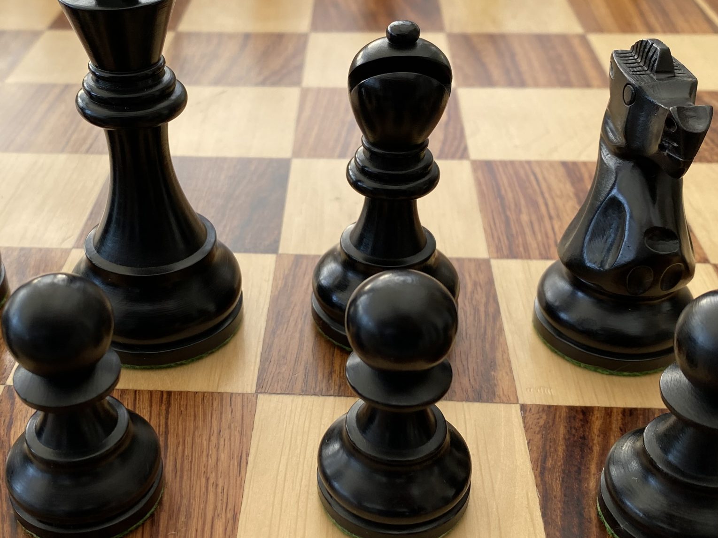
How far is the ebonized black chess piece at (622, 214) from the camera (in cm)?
19.0
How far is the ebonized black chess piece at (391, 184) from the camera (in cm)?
19.5
